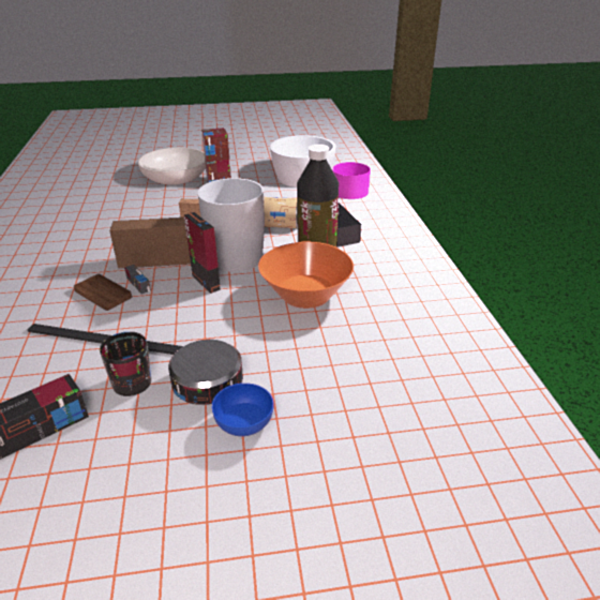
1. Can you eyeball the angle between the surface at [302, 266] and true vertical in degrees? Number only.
33
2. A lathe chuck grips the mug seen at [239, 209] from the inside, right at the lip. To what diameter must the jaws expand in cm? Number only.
9.4
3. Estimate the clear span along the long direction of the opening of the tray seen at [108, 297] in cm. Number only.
8.1
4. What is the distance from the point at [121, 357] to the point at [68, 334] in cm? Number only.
11.7
